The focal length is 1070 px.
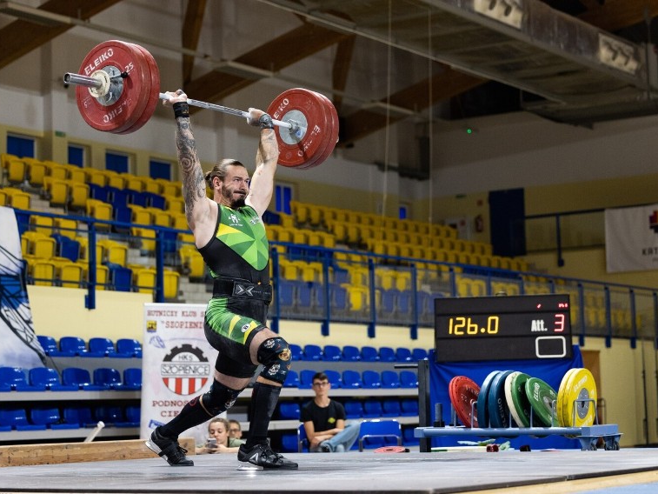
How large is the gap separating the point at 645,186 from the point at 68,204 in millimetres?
13455

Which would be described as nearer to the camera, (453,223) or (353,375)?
(353,375)

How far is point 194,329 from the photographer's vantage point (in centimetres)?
1036

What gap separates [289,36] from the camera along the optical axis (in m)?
20.2

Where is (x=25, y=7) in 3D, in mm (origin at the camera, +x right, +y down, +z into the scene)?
(-4593, -3626, 16222)

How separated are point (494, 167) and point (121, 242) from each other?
610 inches

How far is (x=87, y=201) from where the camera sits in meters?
16.6

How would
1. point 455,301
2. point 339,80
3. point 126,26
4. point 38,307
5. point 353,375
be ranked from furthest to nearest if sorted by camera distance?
1. point 339,80
2. point 126,26
3. point 353,375
4. point 38,307
5. point 455,301

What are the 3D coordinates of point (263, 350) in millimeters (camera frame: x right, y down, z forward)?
(-313, 495, 5154)

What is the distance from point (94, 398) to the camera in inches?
430

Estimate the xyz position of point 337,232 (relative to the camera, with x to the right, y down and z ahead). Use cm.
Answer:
(17, -29, 2138)

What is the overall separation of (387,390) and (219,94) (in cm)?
833

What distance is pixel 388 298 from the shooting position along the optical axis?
15.6 metres

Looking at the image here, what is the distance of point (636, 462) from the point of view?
5.37 metres

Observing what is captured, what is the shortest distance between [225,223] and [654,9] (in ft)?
52.1

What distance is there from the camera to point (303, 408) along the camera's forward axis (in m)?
10.8

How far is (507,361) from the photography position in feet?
30.4

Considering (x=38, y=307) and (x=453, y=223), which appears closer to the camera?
(x=38, y=307)

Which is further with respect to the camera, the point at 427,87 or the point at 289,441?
the point at 427,87

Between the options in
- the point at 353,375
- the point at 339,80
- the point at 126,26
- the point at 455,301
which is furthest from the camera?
the point at 339,80

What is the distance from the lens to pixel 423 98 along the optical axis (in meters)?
24.2

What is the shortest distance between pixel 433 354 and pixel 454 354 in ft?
1.10

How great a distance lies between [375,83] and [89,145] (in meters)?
7.54
